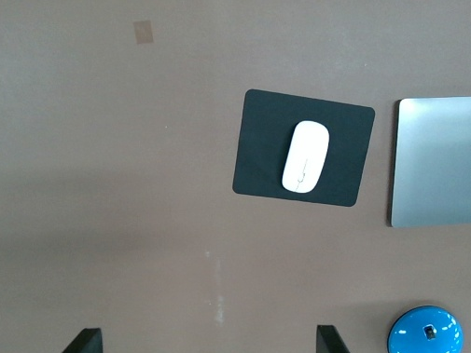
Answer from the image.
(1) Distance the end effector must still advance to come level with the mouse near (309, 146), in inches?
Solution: About 15.7 inches.
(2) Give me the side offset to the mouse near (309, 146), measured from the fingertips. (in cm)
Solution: I'd say 12.4 centimeters to the right.
